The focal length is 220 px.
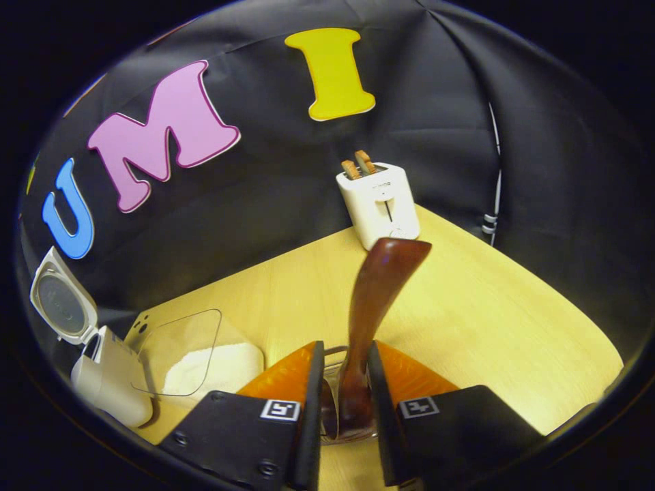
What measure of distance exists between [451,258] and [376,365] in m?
0.282

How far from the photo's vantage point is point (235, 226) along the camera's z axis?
50.1 centimetres

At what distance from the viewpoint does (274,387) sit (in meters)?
0.081

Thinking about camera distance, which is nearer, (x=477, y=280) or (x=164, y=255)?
(x=477, y=280)

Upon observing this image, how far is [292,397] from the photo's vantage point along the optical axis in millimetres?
73

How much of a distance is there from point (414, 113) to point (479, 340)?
527 mm

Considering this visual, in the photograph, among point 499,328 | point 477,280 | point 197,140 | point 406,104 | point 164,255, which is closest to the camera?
point 499,328

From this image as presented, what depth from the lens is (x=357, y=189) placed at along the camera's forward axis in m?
0.353

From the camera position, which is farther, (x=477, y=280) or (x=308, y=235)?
(x=308, y=235)

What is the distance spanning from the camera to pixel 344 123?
16.41 inches

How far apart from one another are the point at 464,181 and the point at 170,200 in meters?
0.723

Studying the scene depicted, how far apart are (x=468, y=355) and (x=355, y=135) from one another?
51.0cm

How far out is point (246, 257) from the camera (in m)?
0.565

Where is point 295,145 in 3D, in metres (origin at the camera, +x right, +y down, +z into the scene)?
(-0.071, -0.245, 0.423)

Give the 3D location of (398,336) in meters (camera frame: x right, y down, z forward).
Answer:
(0.084, 0.123, 0.231)

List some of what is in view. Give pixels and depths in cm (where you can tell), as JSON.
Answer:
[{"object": "table", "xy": [498, 327], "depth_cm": 17.7}, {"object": "chopstick holder", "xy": [334, 410]}]

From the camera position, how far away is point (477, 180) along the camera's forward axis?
450 millimetres

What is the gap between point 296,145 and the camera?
424mm
